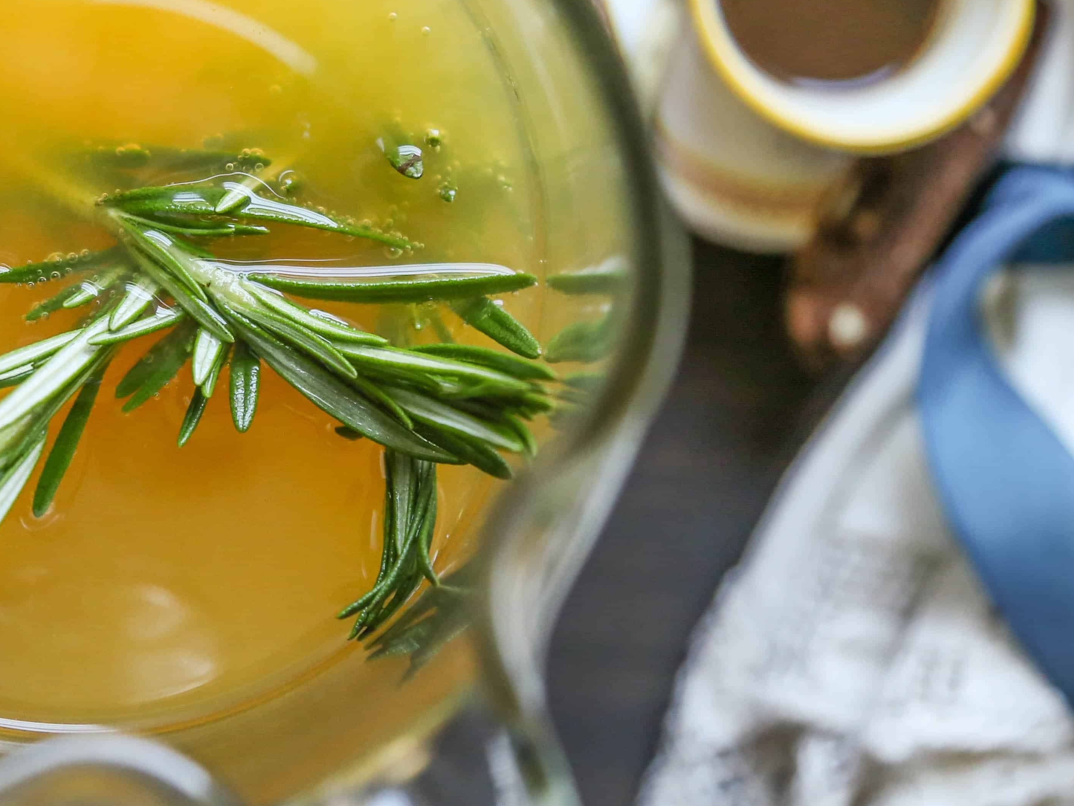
Prompt: How long would the rosemary leaf at x=390, y=282 be if I held it up to a ruler?
Response: 0.040 metres.

Prompt: Guess how far the yellow rim on cup at x=799, y=103 is from the lens.
Response: 0.344 metres.

